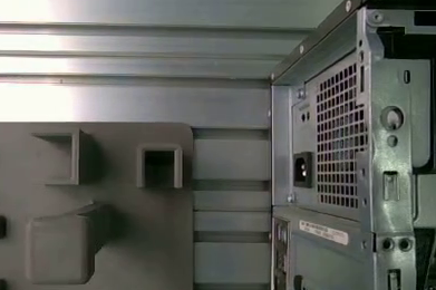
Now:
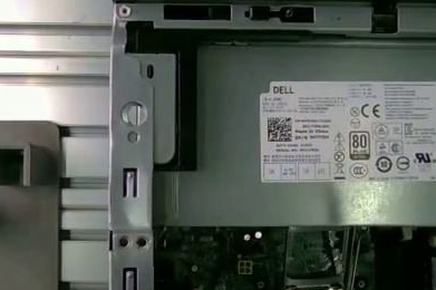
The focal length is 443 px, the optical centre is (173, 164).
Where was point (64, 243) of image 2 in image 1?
[197, 245]
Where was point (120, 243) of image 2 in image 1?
[384, 245]
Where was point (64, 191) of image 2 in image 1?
[196, 193]
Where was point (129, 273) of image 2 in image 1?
[393, 275]
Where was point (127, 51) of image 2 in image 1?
[385, 57]
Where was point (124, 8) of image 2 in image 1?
[376, 14]
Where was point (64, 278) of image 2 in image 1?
[197, 279]
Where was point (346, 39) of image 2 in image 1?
out of view
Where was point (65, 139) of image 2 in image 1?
[197, 141]
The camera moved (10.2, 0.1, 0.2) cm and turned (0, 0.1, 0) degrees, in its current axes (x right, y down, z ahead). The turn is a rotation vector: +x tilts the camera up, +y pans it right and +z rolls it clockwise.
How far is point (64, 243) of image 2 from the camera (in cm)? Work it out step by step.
In image 1: (197, 245)
Lens distortion: small
Without the rotation = (197, 245) rotated by (0, -0.1, 0) degrees = (196, 245)
Parallax in x = 196 − 64 = 132 px
Pixels from centre = 196 − 173 = 23 px
Depth = (focal length × move right − pixels from centre × move ahead) ÷ parallax = (443 × 10.2 − 23 × 0.2) ÷ 132 = (4518.6 − 4.6) ÷ 132 = 4514 ÷ 132 = 34.2 cm
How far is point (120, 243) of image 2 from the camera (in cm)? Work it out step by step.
In image 1: (384, 245)
Lens distortion: small
Without the rotation = (384, 245) rotated by (0, -0.1, 0) degrees = (383, 245)
Parallax in x = 383 − 120 = 263 px
Pixels from centre = 383 − 173 = 210 px
Depth = (focal length × move right − pixels from centre × move ahead) ÷ parallax = (443 × 10.2 − 210 × 0.2) ÷ 263 = (4518.6 − 42) ÷ 263 = 4476.6 ÷ 263 = 17.0 cm
